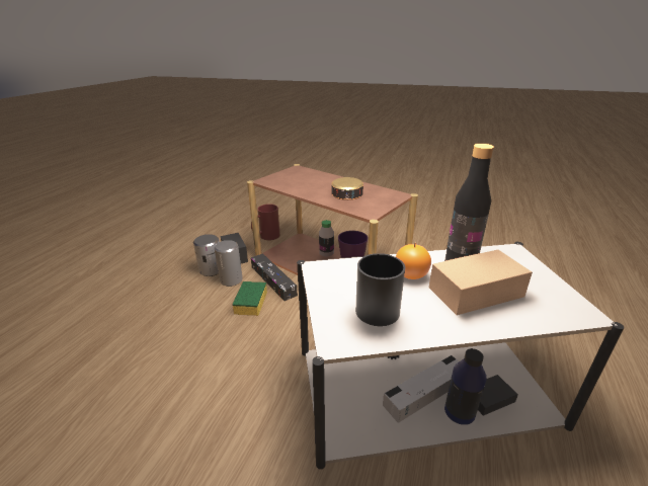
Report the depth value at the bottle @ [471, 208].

It's 648 millimeters away.

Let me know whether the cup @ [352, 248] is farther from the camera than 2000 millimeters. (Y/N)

N

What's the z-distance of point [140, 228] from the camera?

About 1431 millimeters from the camera.

